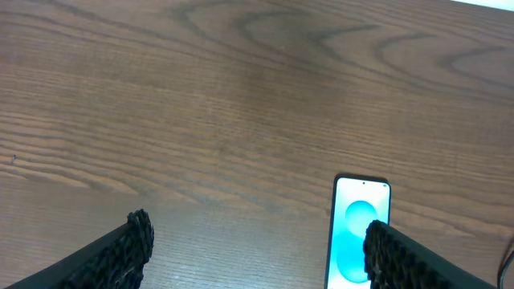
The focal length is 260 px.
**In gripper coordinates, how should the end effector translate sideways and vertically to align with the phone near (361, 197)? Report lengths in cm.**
13.6 centimetres to the right / 14.1 centimetres down

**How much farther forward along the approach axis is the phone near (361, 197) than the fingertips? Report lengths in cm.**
approximately 20.7 centimetres

